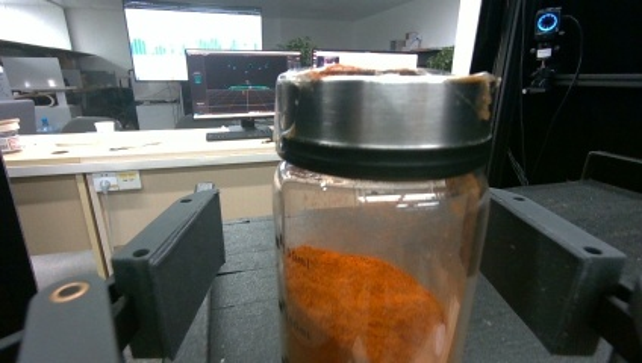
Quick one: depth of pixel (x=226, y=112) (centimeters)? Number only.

155.4

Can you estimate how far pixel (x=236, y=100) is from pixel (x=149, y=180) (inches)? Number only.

21.7

